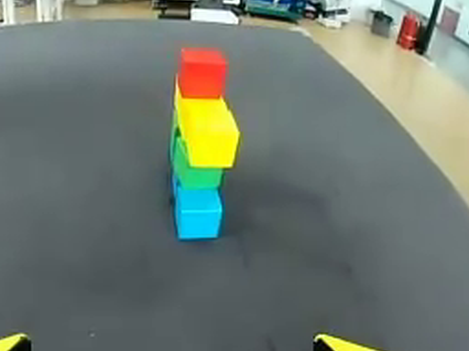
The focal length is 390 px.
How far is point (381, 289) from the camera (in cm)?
27.2
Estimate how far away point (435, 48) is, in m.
3.561
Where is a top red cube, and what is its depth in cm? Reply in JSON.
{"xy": [204, 64], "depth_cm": 26.5}
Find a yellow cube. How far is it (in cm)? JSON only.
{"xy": [207, 127], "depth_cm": 25.2}
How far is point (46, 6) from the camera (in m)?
2.481
